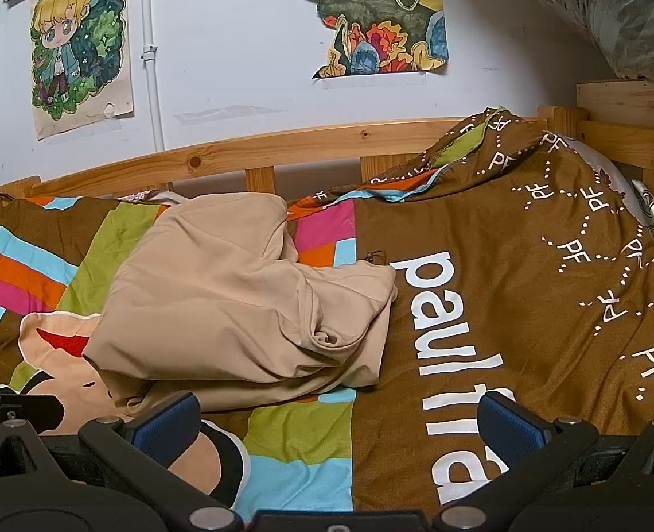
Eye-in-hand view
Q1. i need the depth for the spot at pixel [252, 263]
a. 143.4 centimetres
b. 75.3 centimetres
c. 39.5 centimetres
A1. c

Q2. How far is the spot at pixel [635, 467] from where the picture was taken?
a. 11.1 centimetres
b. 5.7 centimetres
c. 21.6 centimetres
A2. b

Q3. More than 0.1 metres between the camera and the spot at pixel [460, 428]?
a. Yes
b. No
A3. a

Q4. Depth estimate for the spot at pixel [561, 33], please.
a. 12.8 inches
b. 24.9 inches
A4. b

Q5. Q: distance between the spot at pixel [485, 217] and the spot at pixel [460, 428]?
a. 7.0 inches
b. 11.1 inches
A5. b

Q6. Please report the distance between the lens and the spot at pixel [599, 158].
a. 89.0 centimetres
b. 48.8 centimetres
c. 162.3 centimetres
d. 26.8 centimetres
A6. b

